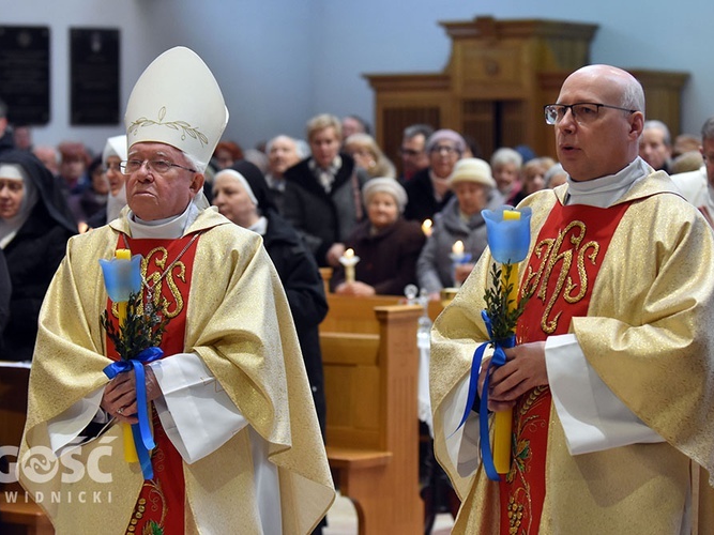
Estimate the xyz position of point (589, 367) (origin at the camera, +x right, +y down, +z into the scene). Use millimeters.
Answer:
(569, 245, 3490)

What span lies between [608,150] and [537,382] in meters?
0.62

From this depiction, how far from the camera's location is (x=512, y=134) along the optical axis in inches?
628

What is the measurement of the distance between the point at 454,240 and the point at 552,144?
7866 millimetres

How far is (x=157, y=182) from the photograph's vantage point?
159 inches

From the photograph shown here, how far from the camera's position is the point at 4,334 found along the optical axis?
6.14 metres

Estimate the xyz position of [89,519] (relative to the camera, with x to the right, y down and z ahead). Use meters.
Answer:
(-0.76, 0.72, 4.05)

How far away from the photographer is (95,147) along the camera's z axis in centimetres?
1729

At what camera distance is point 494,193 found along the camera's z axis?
9.06 metres

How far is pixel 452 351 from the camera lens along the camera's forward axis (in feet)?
12.5

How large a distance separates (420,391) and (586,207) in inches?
121

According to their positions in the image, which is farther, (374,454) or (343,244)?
(343,244)

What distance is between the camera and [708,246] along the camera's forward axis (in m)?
3.52

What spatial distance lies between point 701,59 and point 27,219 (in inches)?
432

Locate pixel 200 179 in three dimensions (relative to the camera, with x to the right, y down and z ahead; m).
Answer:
(-0.46, -0.26, 4.18)

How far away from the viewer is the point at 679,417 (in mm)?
3409

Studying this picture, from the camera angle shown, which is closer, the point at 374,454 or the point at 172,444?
the point at 172,444

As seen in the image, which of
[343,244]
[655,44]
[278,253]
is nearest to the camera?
[278,253]

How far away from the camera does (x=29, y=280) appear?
6.15 m

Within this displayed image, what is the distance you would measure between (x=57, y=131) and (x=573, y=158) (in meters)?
14.0

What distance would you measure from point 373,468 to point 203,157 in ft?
8.08

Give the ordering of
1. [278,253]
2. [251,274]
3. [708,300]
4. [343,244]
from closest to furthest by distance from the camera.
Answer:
[708,300] → [251,274] → [278,253] → [343,244]

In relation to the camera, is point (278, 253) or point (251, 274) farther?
point (278, 253)
